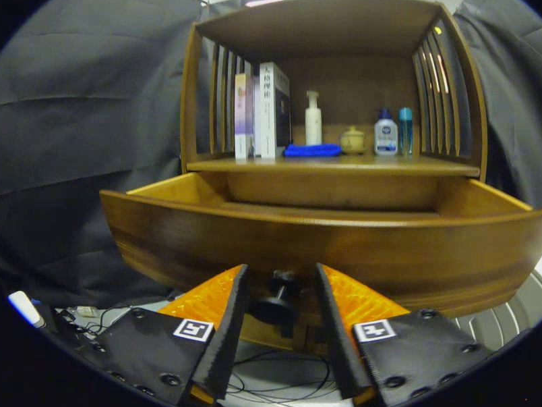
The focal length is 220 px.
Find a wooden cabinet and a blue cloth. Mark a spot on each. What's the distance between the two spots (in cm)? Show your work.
Wooden cabinet: at (333, 97), depth ≈ 63.3 cm
Blue cloth: at (313, 150), depth ≈ 52.2 cm
Difference across the image ≈ 22.6 cm
Depth difference = 63.3 − 52.2 = 11.1 cm
Total distance = √(difference across the image² + depth difference²) = √(22.6² + 11.1²) = 25.2 cm
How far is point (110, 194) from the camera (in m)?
0.220
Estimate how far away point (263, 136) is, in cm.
51.1
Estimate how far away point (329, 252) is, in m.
0.145
